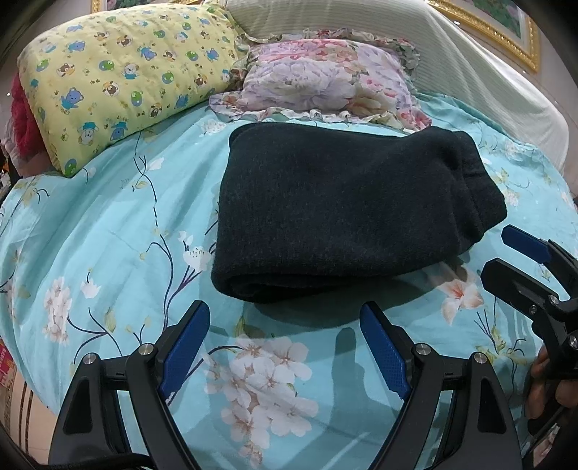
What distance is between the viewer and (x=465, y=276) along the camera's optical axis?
6.01 inches

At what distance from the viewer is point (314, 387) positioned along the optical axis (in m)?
0.104

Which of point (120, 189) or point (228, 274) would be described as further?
point (120, 189)

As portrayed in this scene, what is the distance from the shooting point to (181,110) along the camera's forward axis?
0.347 meters

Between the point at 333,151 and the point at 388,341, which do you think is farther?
the point at 333,151

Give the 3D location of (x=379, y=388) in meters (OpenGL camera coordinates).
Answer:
(0.055, -0.084, -0.100)

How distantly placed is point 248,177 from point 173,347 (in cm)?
10.1

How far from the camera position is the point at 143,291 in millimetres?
143

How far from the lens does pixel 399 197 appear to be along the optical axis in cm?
13.0

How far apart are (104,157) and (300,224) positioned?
1.050ft

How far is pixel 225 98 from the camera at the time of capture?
380 millimetres

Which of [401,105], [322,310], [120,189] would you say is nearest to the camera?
[322,310]

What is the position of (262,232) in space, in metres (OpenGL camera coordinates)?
(-0.011, 0.005, -0.105)

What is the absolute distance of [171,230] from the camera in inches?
7.18

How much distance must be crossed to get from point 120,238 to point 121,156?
18.0 cm

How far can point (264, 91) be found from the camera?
36.6 centimetres

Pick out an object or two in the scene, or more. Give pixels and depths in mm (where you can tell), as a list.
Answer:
- floral ruffled pillow [325, 80]: 348 mm
- turquoise flowered bed sheet [108, 231]: 179 mm
- striped padded headboard [452, 62]
- yellow cartoon-print pillow [119, 83]

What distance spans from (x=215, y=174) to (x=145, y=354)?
220 millimetres
